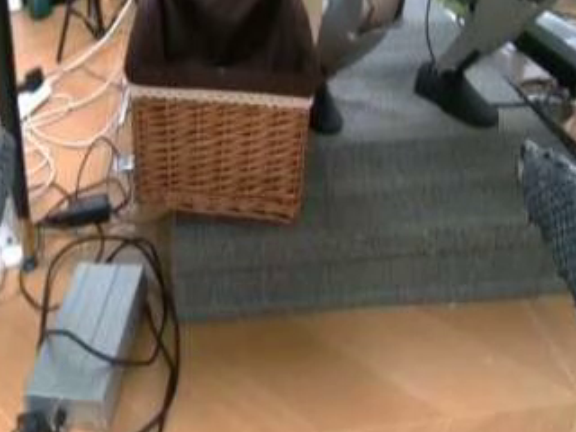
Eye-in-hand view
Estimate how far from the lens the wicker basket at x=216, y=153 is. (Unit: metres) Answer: Approximately 0.988 m.
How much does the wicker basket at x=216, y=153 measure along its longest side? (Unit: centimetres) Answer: Approximately 28.8 cm.
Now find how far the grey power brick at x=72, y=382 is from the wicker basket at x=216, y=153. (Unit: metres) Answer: Approximately 0.360 m.
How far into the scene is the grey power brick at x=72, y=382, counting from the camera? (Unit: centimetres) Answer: Approximately 90.6 cm.
